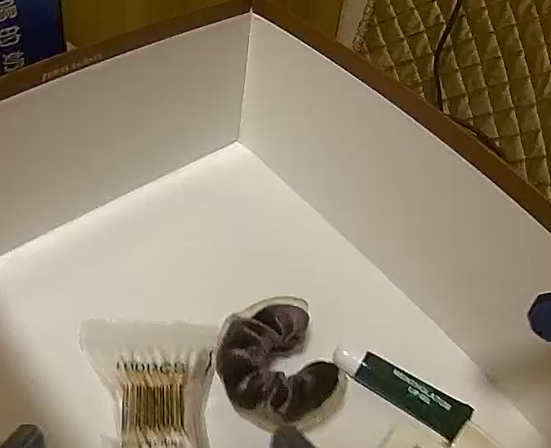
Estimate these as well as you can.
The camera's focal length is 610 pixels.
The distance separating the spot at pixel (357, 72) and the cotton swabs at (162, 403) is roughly 193 mm.
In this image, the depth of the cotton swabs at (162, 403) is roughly 274 mm.
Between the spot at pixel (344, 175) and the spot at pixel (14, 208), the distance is 186 mm.
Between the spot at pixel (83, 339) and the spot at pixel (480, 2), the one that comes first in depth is the spot at pixel (83, 339).
